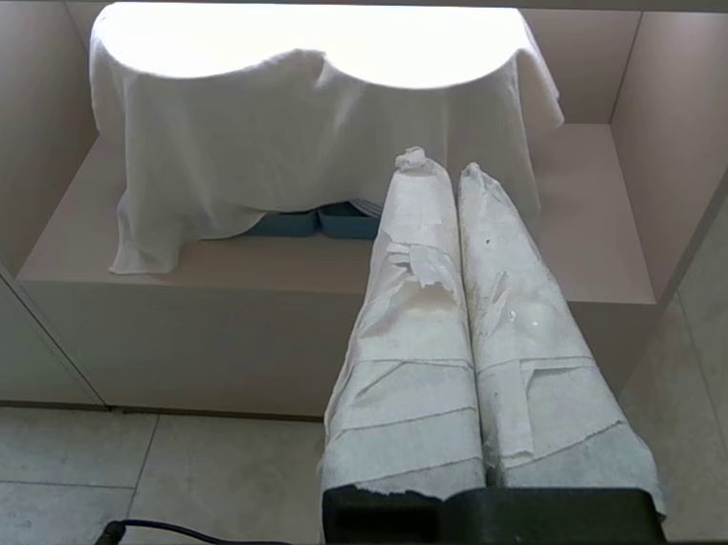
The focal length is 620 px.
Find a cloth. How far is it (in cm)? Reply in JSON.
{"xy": [263, 99], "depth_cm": 68.9}
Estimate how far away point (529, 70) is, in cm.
71.0
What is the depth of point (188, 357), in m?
0.927
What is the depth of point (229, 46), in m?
0.691
